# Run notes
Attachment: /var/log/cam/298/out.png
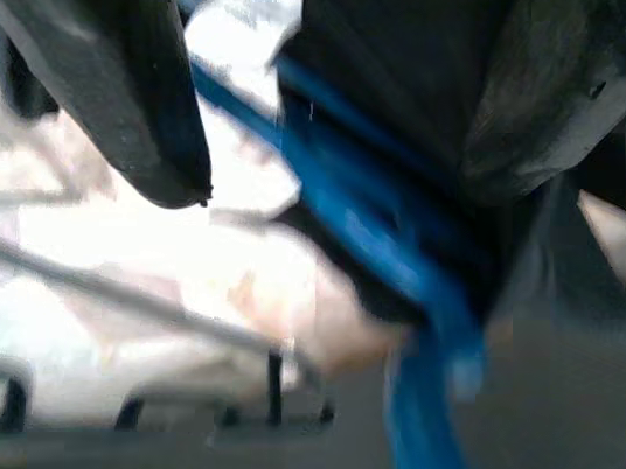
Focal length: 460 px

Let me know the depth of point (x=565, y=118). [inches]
2.6

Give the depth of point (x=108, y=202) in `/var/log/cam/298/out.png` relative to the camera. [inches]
38.5

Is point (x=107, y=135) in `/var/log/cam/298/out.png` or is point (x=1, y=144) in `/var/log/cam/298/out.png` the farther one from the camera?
point (x=1, y=144) in `/var/log/cam/298/out.png`

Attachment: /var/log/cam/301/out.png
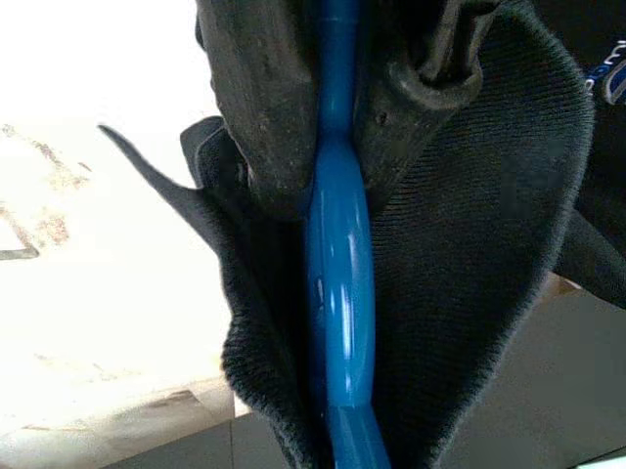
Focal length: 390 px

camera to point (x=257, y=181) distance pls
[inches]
2.9

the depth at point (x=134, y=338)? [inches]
40.5

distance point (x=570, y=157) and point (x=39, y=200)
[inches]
38.1

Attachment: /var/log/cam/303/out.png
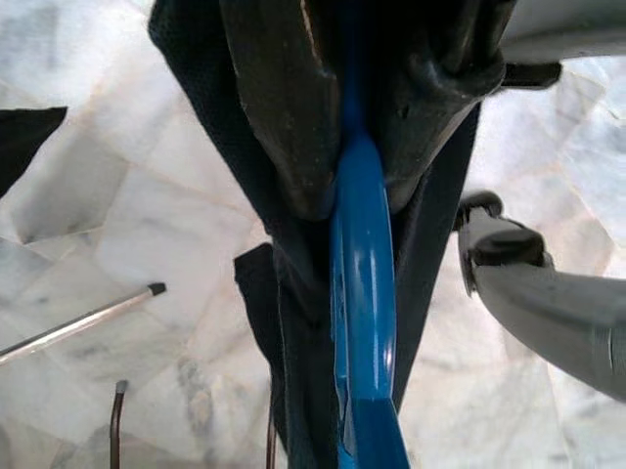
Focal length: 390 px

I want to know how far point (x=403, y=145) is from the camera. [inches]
2.6

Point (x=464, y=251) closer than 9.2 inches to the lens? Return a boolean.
false

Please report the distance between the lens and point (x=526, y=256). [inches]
16.3

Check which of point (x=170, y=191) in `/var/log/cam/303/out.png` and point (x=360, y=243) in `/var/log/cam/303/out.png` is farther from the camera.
point (x=170, y=191) in `/var/log/cam/303/out.png`

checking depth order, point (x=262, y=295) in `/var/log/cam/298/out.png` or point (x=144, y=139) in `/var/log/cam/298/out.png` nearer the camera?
point (x=144, y=139) in `/var/log/cam/298/out.png`

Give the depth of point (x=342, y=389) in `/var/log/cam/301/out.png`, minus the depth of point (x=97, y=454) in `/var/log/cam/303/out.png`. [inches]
-40.7

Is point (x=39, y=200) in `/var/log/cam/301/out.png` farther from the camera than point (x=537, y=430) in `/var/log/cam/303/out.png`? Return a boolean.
false

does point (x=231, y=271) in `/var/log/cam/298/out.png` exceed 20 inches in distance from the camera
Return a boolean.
true

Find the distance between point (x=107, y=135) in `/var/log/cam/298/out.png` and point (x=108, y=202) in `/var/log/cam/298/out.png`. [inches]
39.1

